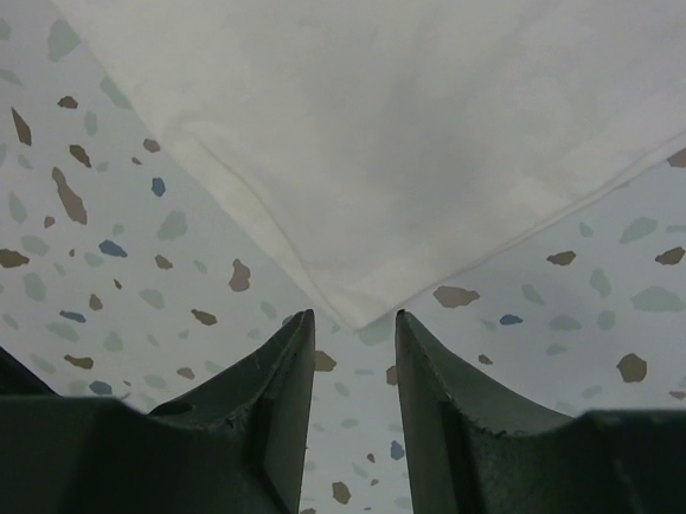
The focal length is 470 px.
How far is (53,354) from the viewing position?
0.298 m

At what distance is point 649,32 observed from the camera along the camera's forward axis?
0.585 ft

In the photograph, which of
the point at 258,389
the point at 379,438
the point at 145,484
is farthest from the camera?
the point at 379,438

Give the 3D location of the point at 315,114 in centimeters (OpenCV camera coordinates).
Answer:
(-1.2, -6.4, 21.2)

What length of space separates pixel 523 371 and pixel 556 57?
0.157 m

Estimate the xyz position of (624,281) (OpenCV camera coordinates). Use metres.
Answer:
(0.137, 0.012, 0.220)

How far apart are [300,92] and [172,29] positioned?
62mm

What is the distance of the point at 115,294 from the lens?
270 mm

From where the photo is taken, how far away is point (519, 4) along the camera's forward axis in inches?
7.16

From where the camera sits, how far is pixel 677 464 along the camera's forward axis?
0.099ft

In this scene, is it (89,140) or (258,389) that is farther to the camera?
(89,140)

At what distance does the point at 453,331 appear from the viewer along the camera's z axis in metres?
0.246

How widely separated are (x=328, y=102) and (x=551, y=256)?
0.418ft

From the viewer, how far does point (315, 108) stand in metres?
0.211

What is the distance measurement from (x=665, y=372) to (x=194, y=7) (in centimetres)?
28.9

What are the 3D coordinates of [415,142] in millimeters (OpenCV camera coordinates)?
(33, -51, 210)

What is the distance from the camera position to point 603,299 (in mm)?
226

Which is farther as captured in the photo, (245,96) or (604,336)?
(604,336)

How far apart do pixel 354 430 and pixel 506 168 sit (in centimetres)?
17.9

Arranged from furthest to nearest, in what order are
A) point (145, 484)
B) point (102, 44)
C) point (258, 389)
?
point (102, 44), point (258, 389), point (145, 484)

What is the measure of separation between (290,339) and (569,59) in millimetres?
162

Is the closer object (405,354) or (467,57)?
(405,354)

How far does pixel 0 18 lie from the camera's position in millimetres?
216
